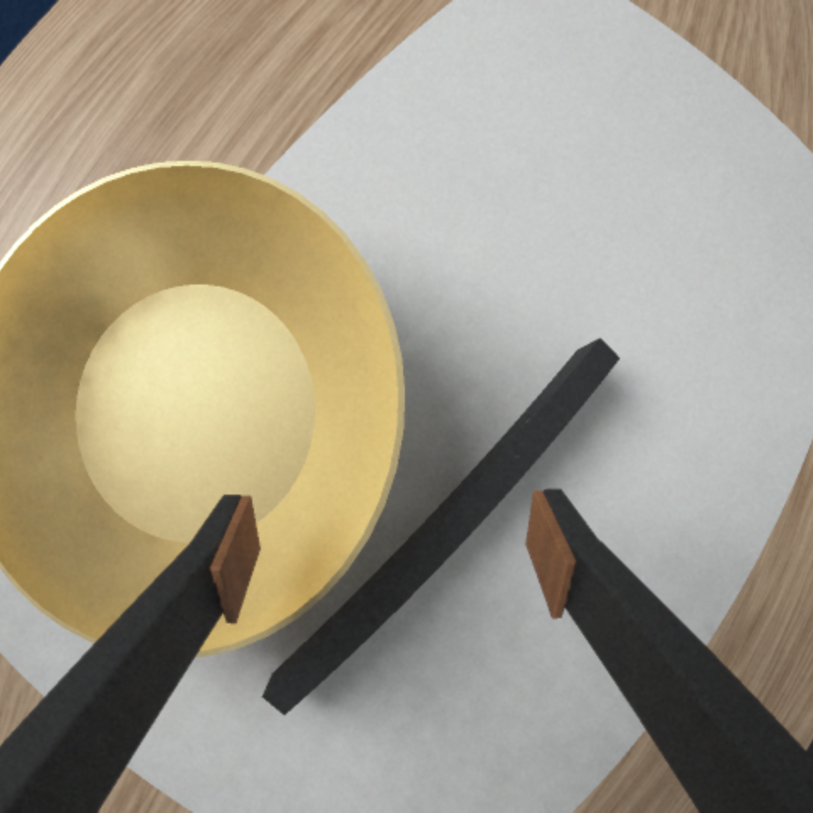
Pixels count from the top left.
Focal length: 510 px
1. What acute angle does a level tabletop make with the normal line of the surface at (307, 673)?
90 degrees.
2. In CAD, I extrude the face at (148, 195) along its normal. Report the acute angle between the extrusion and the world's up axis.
66 degrees.
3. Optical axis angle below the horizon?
83 degrees.
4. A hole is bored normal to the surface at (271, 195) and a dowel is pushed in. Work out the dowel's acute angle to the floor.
17 degrees.
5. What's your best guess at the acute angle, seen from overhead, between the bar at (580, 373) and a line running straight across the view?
47 degrees.
